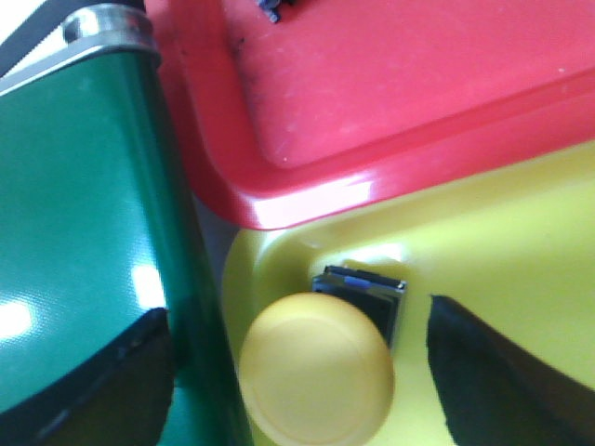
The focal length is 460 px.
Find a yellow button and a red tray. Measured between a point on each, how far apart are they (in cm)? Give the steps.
Yellow button: at (317, 373), depth: about 10.7 cm
Red tray: at (344, 106), depth: about 18.2 cm
Difference in the image plane: about 8.1 cm
Depth difference = 18.2 - 10.7 = 7.5 cm
Distance = sqrt(difference in the image plane^2 + depth difference^2) = sqrt(8.1^2 + 7.5^2) = 11.0 cm
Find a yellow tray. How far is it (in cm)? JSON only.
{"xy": [500, 241], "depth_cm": 16.8}
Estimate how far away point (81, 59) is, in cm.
13.7
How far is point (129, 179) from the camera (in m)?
0.133
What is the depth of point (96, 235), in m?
0.135
